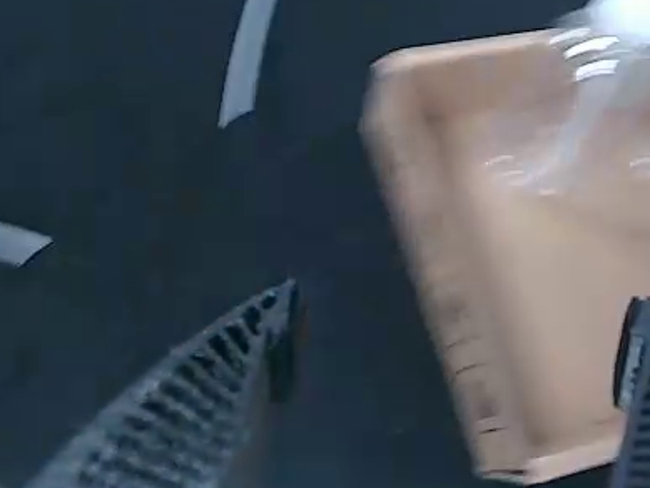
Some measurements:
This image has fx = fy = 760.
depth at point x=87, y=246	284 mm
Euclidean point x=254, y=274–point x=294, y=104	69 mm
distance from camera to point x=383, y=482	271 mm
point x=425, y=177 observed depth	264 mm
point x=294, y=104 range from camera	298 mm
